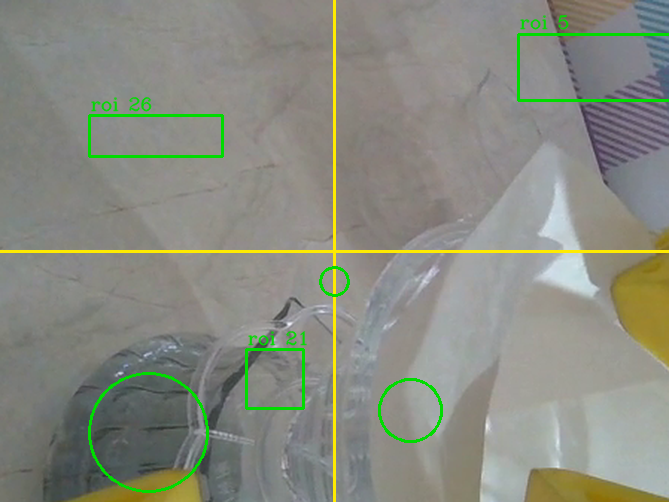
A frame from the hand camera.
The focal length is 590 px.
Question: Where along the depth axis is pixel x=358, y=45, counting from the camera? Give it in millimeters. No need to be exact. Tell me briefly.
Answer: Roughly 425 mm from the viewpoint.

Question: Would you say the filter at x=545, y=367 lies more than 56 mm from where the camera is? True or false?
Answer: true

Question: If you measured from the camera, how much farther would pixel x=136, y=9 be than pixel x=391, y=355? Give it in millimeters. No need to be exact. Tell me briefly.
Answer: Pixel x=136, y=9 is 201 mm farther back.

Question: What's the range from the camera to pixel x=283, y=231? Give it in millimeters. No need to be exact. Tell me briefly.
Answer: 328 mm or so.

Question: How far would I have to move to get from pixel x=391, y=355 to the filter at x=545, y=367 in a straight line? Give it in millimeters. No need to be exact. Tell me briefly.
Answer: Just about 52 mm.

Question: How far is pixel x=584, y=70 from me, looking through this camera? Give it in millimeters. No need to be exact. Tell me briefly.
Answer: The depth is 733 mm.

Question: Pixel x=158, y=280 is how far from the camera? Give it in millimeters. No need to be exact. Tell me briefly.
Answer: 271 mm, roughly.

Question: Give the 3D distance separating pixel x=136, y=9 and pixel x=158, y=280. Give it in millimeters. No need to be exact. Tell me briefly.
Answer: Just about 143 mm.

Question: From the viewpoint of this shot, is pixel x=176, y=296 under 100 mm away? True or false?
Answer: false

